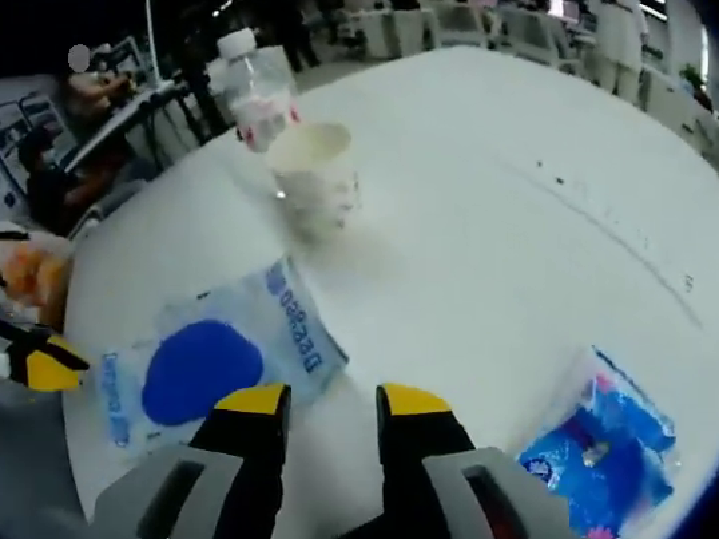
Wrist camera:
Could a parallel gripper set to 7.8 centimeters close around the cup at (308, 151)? Yes.
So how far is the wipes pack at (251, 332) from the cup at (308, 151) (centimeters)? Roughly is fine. approx 14 centimeters
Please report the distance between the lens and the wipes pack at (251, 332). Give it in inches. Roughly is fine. 7 inches.
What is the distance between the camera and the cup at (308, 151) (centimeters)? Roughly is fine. The depth is 20 centimeters.
